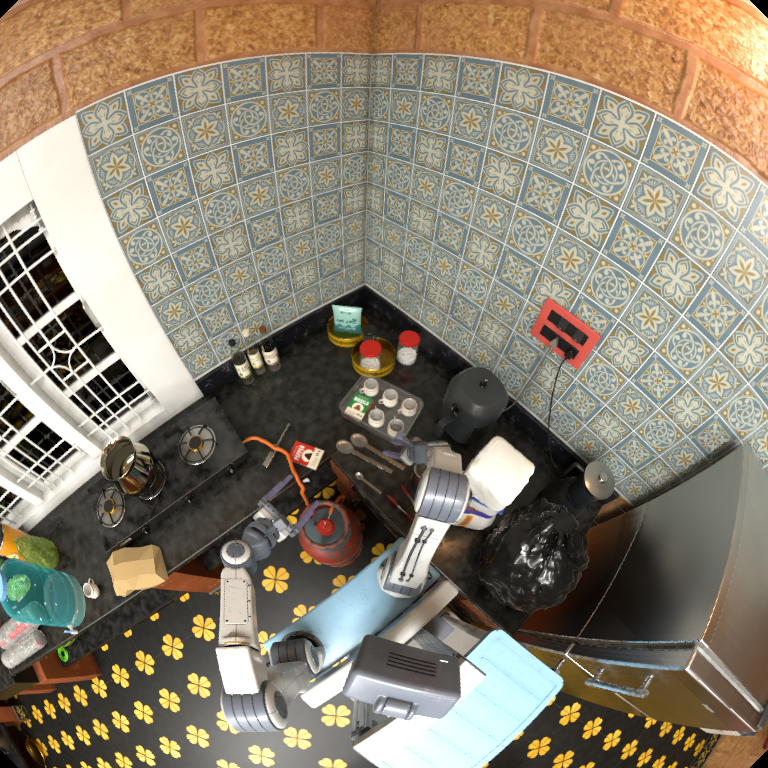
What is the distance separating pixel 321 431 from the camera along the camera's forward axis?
132.8 cm

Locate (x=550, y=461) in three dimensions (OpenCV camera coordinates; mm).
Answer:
(752, 350, 1282)

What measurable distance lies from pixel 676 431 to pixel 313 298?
5.427ft

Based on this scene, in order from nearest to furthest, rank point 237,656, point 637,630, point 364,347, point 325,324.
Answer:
point 237,656
point 637,630
point 364,347
point 325,324

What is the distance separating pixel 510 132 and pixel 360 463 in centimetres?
128.9

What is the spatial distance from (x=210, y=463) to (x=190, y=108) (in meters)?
1.26

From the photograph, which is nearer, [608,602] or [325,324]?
[608,602]

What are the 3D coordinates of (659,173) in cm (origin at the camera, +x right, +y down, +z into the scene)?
(67.0, -51.2, 44.6)

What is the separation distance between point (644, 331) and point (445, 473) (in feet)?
2.47

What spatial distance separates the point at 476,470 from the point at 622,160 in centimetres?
94.8

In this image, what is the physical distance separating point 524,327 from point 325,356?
0.94 meters

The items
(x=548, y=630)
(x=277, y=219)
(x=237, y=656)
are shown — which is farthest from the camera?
(x=277, y=219)

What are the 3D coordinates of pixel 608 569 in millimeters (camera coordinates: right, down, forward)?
(781, 645, 786)

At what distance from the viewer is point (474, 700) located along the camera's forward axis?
49.3cm

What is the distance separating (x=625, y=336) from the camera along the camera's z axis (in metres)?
0.78

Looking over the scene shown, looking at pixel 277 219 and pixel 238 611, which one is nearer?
pixel 238 611

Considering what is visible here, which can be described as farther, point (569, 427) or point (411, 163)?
point (569, 427)

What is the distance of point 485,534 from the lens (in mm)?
1095

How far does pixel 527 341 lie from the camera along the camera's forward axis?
1.11 m

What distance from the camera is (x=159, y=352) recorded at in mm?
1068

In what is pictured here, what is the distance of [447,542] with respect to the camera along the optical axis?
3.535 ft

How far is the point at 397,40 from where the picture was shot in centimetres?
66.4

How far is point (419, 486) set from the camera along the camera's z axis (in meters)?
0.54
